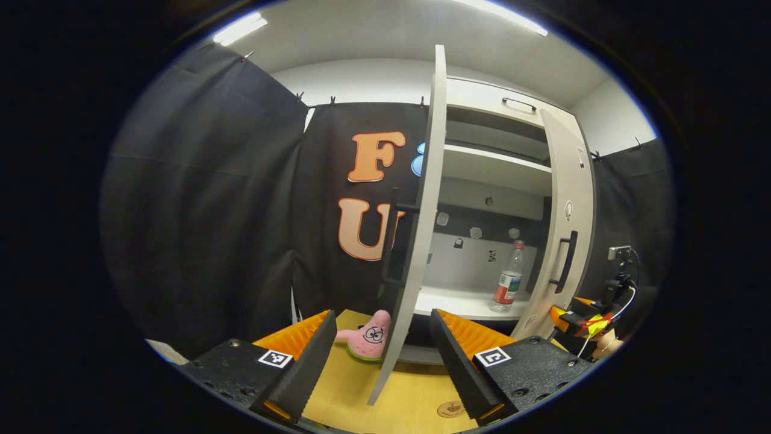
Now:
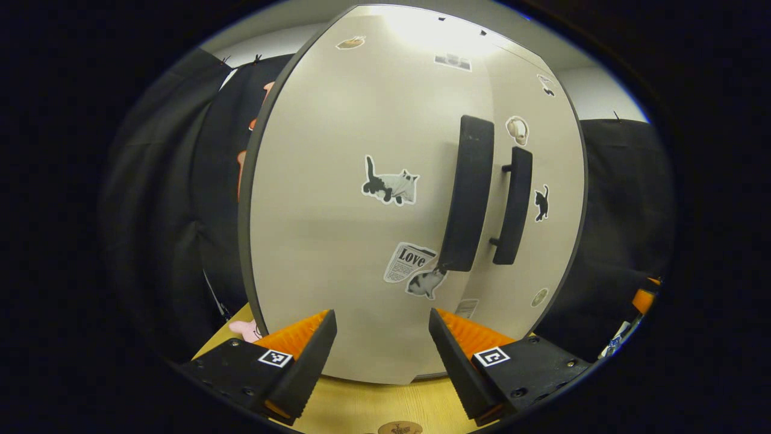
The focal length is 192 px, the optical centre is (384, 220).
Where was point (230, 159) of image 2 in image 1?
[327, 200]
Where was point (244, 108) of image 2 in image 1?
[336, 152]
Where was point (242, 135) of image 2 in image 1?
[338, 181]
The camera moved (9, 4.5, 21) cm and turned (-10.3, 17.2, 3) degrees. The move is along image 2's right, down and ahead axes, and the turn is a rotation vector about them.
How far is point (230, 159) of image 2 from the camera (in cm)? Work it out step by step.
Match in image 1: (327, 200)
Lens distortion: too large to triangulate
Estimated depth ≈ 60.3 cm
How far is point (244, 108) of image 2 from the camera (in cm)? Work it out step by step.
Match in image 1: (336, 152)
Lens distortion: too large to triangulate
Estimated depth ≈ 55.2 cm
